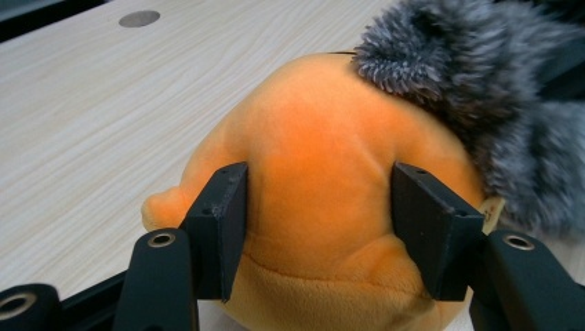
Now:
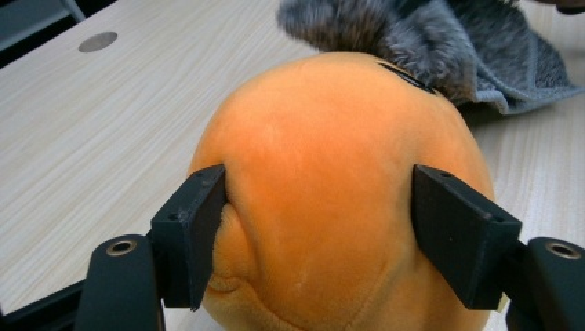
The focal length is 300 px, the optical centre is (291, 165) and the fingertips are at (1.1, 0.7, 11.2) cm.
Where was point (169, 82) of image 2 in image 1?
[212, 69]
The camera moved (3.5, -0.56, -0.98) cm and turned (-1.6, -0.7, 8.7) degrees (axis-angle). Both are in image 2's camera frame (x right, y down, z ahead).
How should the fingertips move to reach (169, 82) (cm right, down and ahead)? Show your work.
Same point in image 1: (212, 69)
Lens distortion: small
Without the rotation = (212, 69) rotated by (1.6, 0.7, -8.7) degrees = (201, 73)
Disparity in x = 201 - 169 = 32 px
Pixels from centre = 201 - 291 = -90 px
Depth = (focal length × move right - pixels from centre × move ahead) / disparity = (300 × 3.5 - (-90) × (-0.98)) / 32 = (1050 - 88.2) / 32 = 961.8 / 32 = 30.1 cm
Right of the camera = (x - centre x) × depth / focal length = (169 - 291) × 30.1 / 300 = -12.2 cm
Down from the camera = (y - centre y) × depth / focal length = (82 - 165) × 30.1 / 300 = -8.3 cm
From the fingertips = (right, down, depth) - fingertips = (-12.2, -8.3, 30.1) - (1.1, 0.7, 11.2) = (-13.3, -9.0, 18.9) cm
Is that point where the fingertips would close? no
